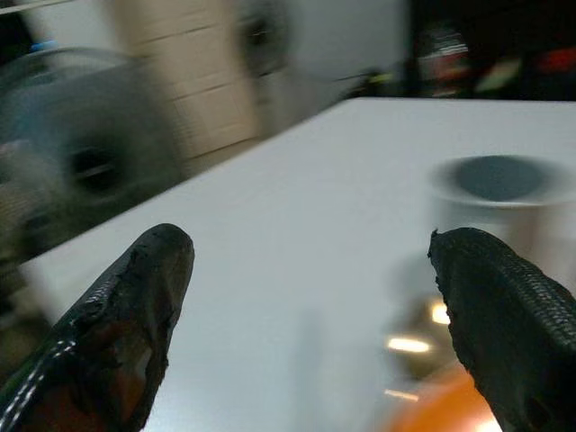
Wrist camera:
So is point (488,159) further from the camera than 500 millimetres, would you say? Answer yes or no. no
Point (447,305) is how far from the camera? 92 millimetres
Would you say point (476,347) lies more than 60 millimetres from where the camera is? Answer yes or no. yes
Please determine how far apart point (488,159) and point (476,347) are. 205 millimetres
